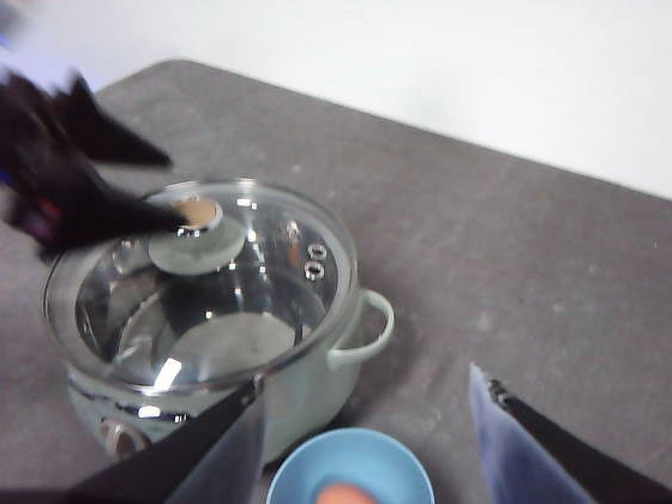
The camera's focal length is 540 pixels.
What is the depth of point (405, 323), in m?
0.58
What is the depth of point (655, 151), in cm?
71.7
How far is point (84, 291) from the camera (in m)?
0.44
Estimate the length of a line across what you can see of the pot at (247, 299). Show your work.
True size ≈ 24.2 cm
Edges: (80, 414), (349, 235)
Size in the image = √((349 − 80)² + (414 − 235)²) = 323 px
